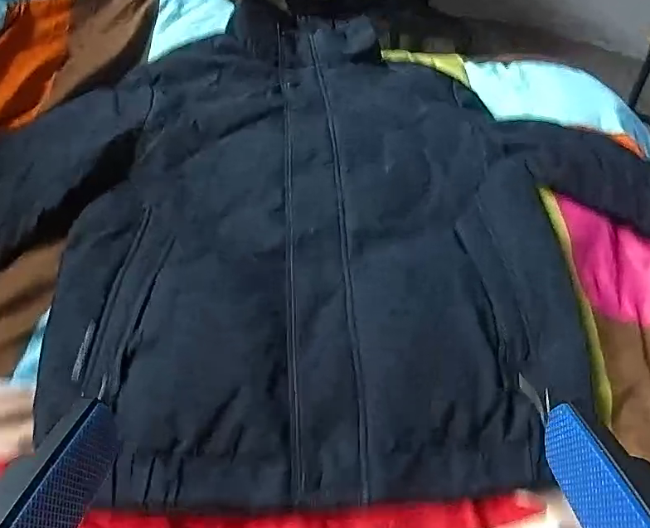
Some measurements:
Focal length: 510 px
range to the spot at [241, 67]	26.7in
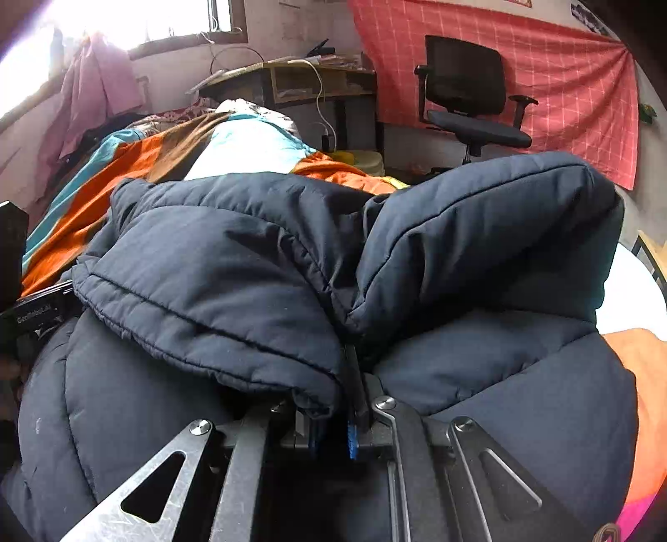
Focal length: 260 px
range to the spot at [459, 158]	51.8in
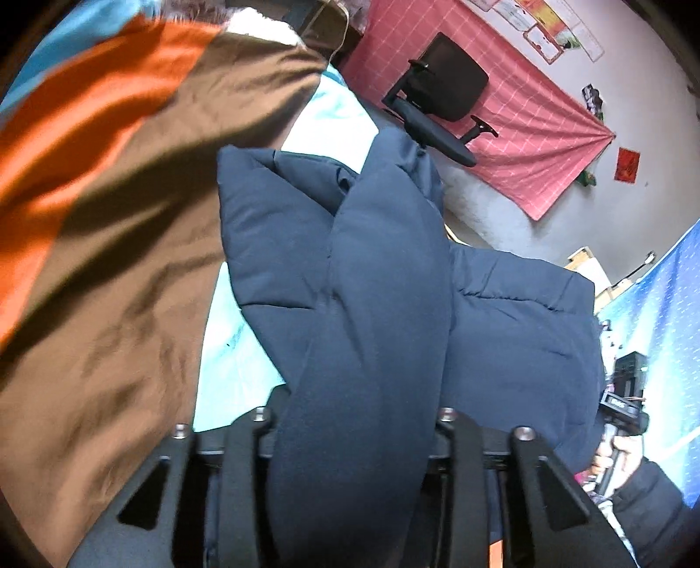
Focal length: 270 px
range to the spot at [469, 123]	51.3in
